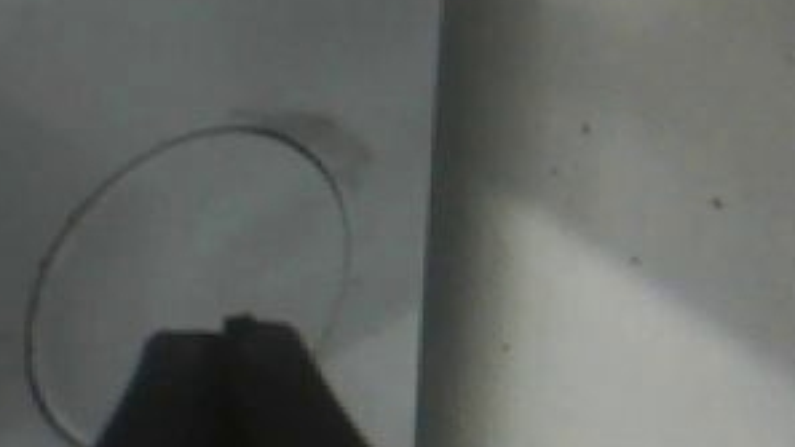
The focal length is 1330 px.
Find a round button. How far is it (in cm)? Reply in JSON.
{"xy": [210, 228], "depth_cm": 12.4}
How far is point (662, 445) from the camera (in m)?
0.140
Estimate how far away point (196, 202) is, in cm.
12.3
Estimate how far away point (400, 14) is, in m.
0.128
